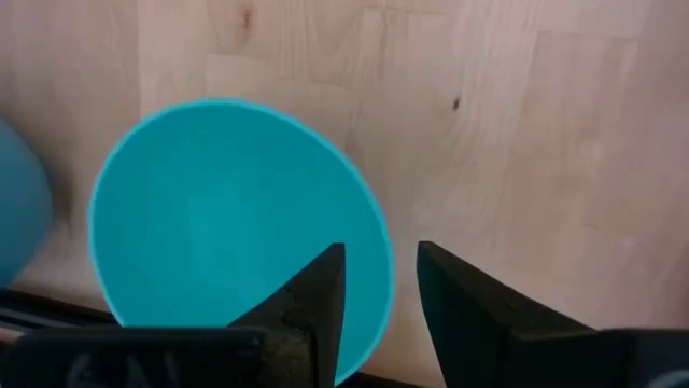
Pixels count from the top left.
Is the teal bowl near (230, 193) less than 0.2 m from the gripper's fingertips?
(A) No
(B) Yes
B
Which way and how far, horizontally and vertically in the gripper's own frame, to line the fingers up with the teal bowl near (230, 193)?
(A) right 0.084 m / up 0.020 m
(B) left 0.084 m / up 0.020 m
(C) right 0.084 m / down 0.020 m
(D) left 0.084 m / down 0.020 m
D
